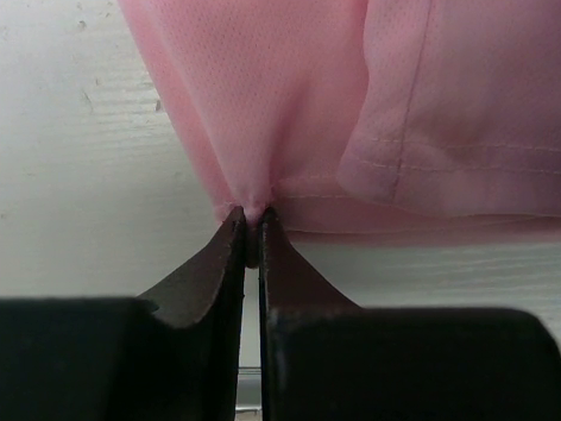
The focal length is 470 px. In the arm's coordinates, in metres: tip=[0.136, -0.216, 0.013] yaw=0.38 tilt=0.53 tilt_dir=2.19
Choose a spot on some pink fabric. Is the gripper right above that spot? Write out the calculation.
Pink fabric: at (403, 58)
Going straight down, the gripper lands at: (252, 235)
Offset right in the image ~ 0.041 m
Offset up in the image ~ 0.060 m
Image right, in the arm's axes = (cos(yaw), sin(yaw)) = (cos(0.38), sin(0.38)) = (0.929, 0.371)
Image up, in the arm's axes = (-sin(yaw), cos(yaw)) = (-0.371, 0.929)
Move = offset right * image right + offset up * image up = 0.041 * (0.929, 0.371) + 0.060 * (-0.371, 0.929) = (0.016, 0.071) m
Goal = tip + move = (0.136, -0.216) + (0.016, 0.071) = (0.152, -0.145) m
Length of the move = sqrt(0.016**2 + 0.071**2) = 0.073 m
Lined up (within 0.02 m)? 0.073 >= 0.02, so no
